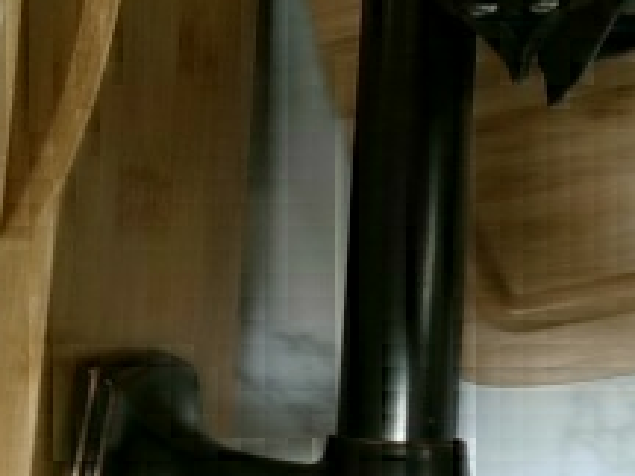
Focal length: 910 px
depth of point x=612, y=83 approximately 8.9 in
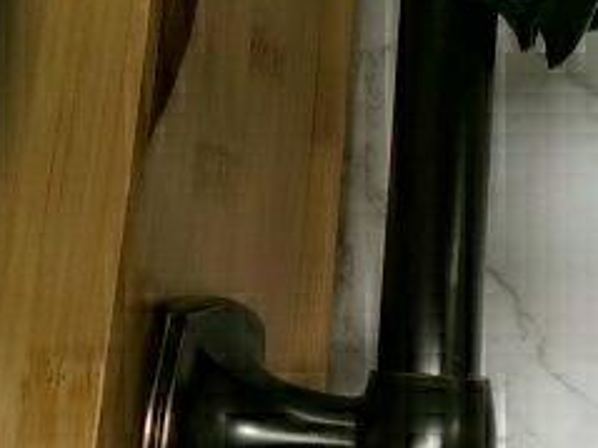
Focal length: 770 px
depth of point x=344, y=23 approximately 9.9 in
